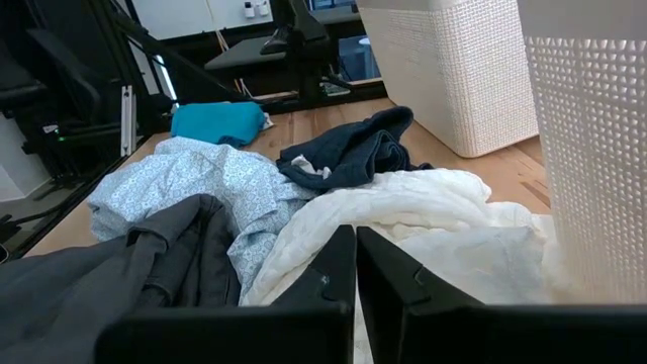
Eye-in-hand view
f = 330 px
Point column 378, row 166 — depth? About 339 mm from the camera.
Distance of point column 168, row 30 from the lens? Maybe 3326 mm.
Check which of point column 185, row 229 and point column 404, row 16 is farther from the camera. It's point column 404, row 16.
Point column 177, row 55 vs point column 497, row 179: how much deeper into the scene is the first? Just about 327 mm.
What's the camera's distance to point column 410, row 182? Looks like 275 mm.
